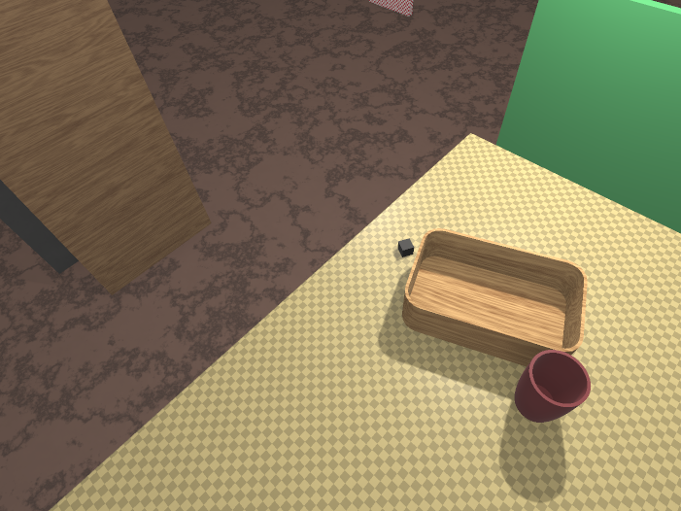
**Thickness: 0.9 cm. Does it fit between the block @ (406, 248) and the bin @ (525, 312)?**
yes

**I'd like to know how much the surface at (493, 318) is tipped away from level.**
roughly 0 deg

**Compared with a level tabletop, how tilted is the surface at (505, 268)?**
roughly 90 deg

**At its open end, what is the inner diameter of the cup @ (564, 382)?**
roughly 5.8 cm

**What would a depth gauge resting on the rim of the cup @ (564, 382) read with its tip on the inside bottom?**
roughly 8.7 cm

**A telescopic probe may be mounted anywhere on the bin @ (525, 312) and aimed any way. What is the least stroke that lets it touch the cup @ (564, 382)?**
roughly 1.1 cm

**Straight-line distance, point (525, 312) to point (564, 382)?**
roughly 12.4 cm

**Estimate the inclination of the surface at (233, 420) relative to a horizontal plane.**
roughly 0 deg

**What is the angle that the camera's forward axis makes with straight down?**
roughly 36 deg

